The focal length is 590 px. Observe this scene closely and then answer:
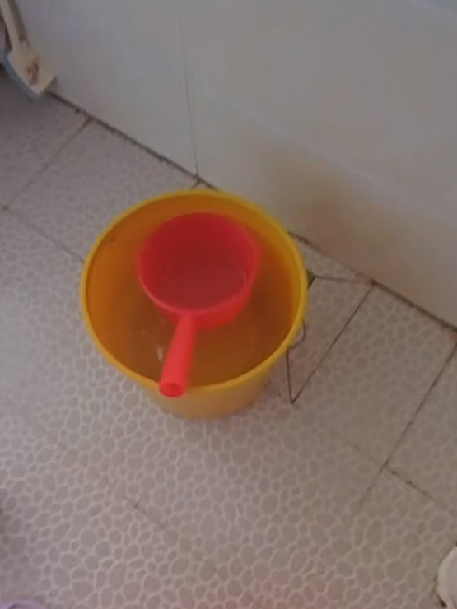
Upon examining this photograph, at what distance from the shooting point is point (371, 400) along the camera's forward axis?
1091 mm

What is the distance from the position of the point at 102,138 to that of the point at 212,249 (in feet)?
1.881

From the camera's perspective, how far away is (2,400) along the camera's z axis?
43.45 inches

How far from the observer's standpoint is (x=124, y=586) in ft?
3.199

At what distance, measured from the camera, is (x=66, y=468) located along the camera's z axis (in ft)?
3.437

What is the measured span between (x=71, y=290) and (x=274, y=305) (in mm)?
454

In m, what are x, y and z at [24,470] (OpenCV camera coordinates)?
(-0.368, 0.299, 1.044)

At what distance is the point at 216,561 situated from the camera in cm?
98.8

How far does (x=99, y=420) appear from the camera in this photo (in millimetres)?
1078

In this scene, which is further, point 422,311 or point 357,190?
point 422,311

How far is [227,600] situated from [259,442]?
26.1 centimetres

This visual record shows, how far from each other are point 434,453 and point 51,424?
689mm

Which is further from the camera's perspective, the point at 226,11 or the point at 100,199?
the point at 100,199

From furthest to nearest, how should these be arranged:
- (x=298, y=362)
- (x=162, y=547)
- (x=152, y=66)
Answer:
(x=152, y=66)
(x=298, y=362)
(x=162, y=547)

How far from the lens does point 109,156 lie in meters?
1.333

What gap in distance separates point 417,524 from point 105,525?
0.527m

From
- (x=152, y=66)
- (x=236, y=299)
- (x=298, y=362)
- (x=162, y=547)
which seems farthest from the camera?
(x=152, y=66)

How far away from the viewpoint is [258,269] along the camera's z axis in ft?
3.148

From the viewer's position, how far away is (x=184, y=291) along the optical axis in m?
0.952

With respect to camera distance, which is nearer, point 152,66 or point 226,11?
point 226,11

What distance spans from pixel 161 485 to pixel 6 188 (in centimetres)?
77.0

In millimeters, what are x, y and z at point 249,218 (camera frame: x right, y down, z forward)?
(33, -138, 947)

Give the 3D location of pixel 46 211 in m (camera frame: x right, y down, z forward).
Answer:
(-0.398, -0.204, 1.265)
